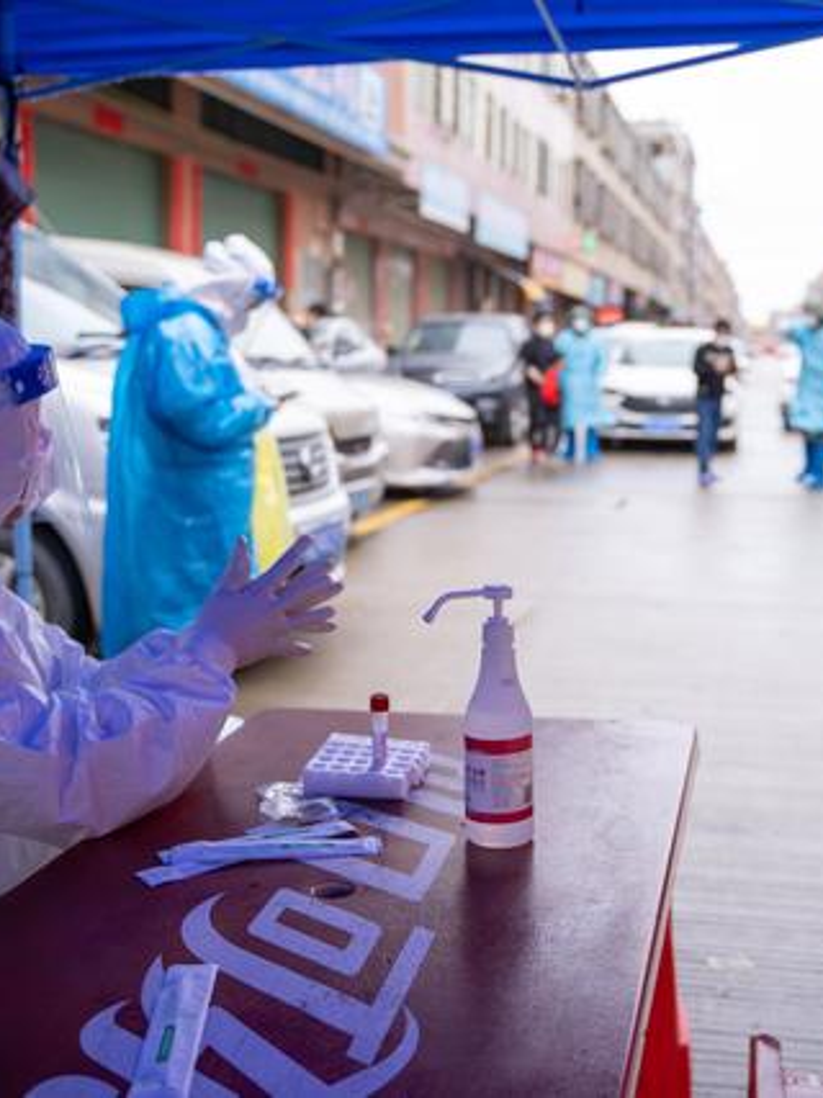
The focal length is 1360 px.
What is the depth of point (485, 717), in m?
1.985
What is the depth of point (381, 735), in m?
2.316
